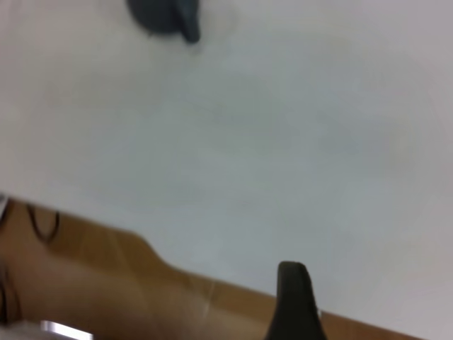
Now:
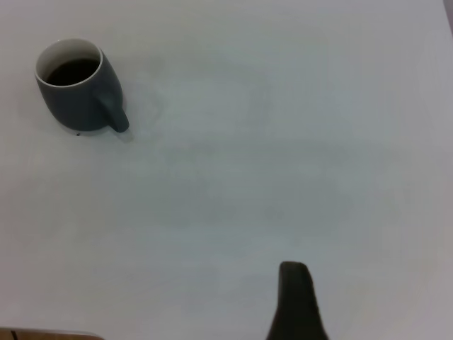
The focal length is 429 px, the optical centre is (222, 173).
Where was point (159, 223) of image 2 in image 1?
[211, 142]
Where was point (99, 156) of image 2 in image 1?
[166, 62]
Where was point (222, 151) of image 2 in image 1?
[286, 83]
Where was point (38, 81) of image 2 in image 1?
out of view
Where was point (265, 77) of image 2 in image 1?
[349, 11]
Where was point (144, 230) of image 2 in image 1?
[196, 145]
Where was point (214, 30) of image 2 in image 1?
out of view
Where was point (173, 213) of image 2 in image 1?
[226, 135]
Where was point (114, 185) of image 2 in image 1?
[175, 95]
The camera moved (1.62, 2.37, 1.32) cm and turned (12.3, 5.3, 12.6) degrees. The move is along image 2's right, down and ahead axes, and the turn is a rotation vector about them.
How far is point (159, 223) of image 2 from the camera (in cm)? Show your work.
In image 1: (211, 142)
Lens distortion: small
Without the rotation = (211, 142) rotated by (-12.3, -5.3, -12.6) degrees = (175, 242)
Parallax in y = 242 − 223 = 19 px
Pixels from centre = 242 − 173 = 69 px
Depth = (focal length × move down − pixels from centre × move ahead) ÷ parallax = (429 × 2.37 − 69 × 1.32) ÷ 19 = (1016.73 − 91.08) ÷ 19 = 925.65 ÷ 19 = 48.7 cm
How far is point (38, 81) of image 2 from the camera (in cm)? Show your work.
In image 1: out of view, so can't triangulate
Depth ≈ 50.5 cm
